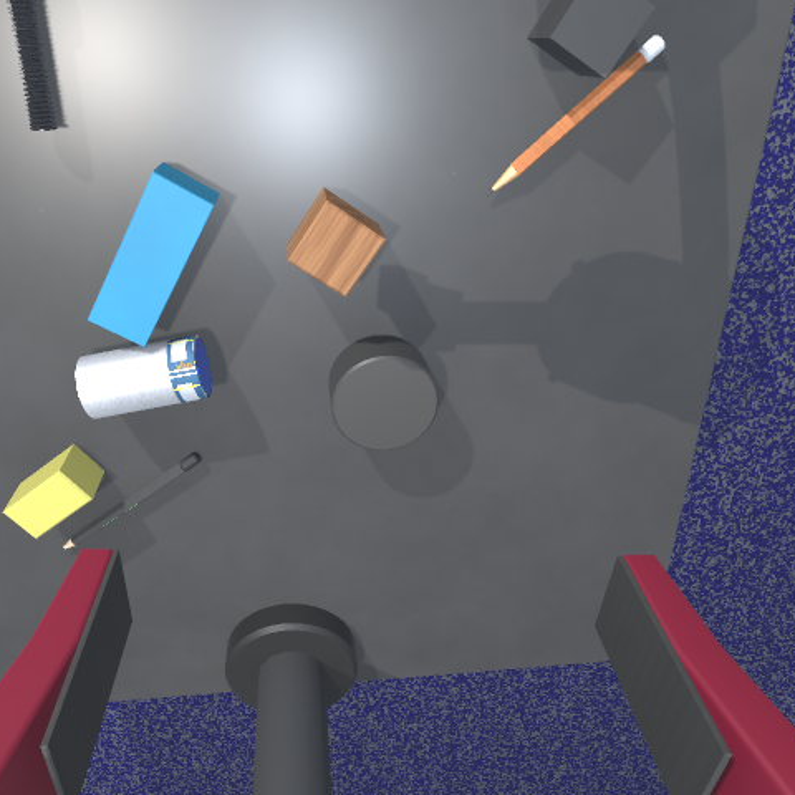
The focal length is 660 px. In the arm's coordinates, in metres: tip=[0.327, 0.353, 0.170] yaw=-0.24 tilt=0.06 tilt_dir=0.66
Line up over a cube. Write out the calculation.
Cube: pixel (335, 242)
Going straight down, the gripper lands at: (321, 269)
Gap right in the picture ~ 0.006 m
Gap up in the picture ~ 0.012 m
Picture right, in the arm's axes = (cos(yaw), sin(yaw)) = (cos(-0.24), sin(-0.24)) = (0.971, -0.238)
Picture up, in the arm's axes = (-sin(yaw), cos(yaw)) = (0.238, 0.971)
Move = gap right * picture right + gap up * picture up = 0.006 * (0.971, -0.238) + 0.012 * (0.238, 0.971) = (0.009, 0.010) m
New position = tip + move = (0.327, 0.353) + (0.009, 0.010) = (0.336, 0.363) m
Distance to move = sqrt(0.009**2 + 0.010**2) = 0.013 m
Lined up to begin with (within 0.02 m)? 0.013 < 0.02, so yes
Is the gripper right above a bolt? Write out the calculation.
Bolt: pixel (32, 67)
Going straight down, the gripper lands at: (321, 269)
Gap right in the picture ~ -0.121 m
Gap up in the picture ~ 0.082 m
Picture right, in the arm's axes = (cos(yaw), sin(yaw)) = (cos(-0.24), sin(-0.24)) = (0.971, -0.238)
Picture up, in the arm's axes = (-sin(yaw), cos(yaw)) = (0.238, 0.971)
Move = gap right * picture right + gap up * picture up = -0.121 * (0.971, -0.238) + 0.082 * (0.238, 0.971) = (-0.098, 0.108) m
New position = tip + move = (0.327, 0.353) + (-0.098, 0.108) = (0.229, 0.461) m
Distance to move = sqrt((-0.098)**2 + 0.108**2) = 0.146 m
Lined up (within 0.02 m)? 0.146 >= 0.02, so no
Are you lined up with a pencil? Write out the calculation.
Pencil: pixel (582, 110)
Going straight down, the gripper lands at: (321, 269)
Gap right in the picture ~ 0.118 m
Gap up in the picture ~ 0.065 m
Picture right, in the arm's axes = (cos(yaw), sin(yaw)) = (cos(-0.24), sin(-0.24)) = (0.971, -0.238)
Picture up, in the arm's axes = (-sin(yaw), cos(yaw)) = (0.238, 0.971)
Move = gap right * picture right + gap up * picture up = 0.118 * (0.971, -0.238) + 0.065 * (0.238, 0.971) = (0.130, 0.035) m
New position = tip + move = (0.327, 0.353) + (0.130, 0.035) = (0.457, 0.388) m
Distance to move = sqrt(0.130**2 + 0.035**2) = 0.135 m
Lined up (within 0.02 m)? 0.135 >= 0.02, so no
